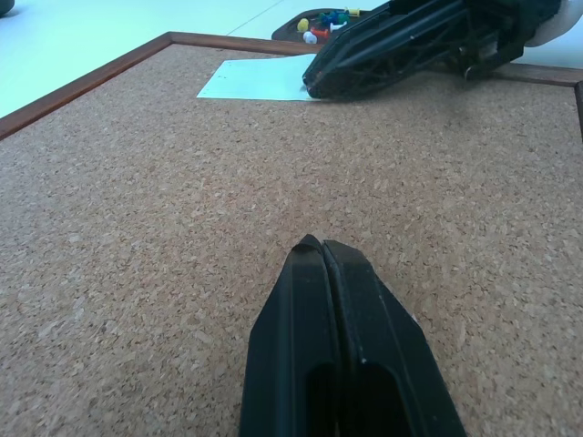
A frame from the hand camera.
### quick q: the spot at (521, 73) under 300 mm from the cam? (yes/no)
Yes

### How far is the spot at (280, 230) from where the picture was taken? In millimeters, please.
121 mm

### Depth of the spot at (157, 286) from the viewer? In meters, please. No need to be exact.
0.11 m

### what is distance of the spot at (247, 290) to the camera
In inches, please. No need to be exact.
4 in

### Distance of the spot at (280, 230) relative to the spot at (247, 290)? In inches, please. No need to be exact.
1 in

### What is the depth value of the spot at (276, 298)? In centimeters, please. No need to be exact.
8 cm

